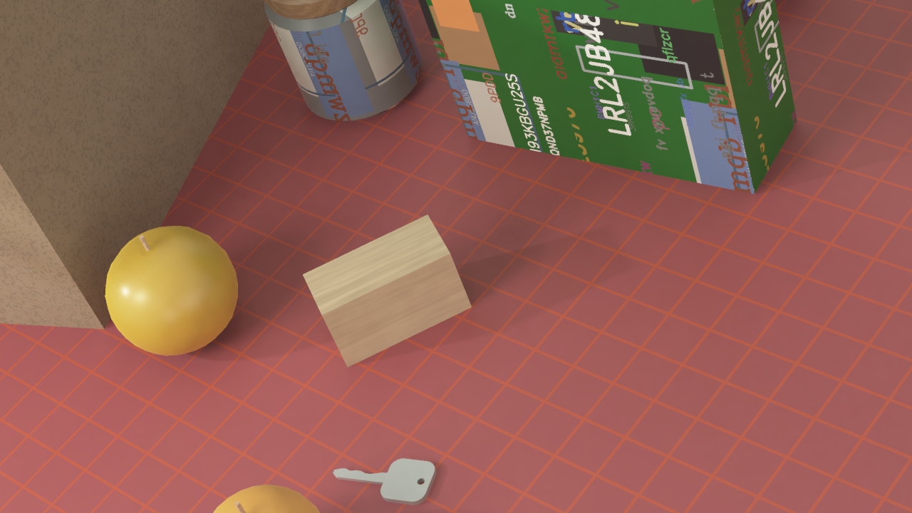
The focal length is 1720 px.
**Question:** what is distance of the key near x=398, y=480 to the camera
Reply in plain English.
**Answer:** Seen from the camera, the key near x=398, y=480 lies at a depth of 886 mm.

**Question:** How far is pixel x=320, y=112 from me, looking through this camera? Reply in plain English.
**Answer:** The camera is separated from pixel x=320, y=112 by 1102 mm.

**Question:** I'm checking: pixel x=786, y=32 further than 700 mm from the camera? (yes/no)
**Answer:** yes

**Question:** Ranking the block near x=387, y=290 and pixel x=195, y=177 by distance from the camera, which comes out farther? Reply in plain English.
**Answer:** Of the block near x=387, y=290 and pixel x=195, y=177, the one farther from the camera is pixel x=195, y=177.

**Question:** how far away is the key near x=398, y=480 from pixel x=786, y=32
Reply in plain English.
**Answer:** From pixel x=786, y=32 to the key near x=398, y=480 it is 378 mm.

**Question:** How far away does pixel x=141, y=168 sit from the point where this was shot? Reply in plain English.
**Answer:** In this image, the depth of pixel x=141, y=168 is roughly 1063 mm.

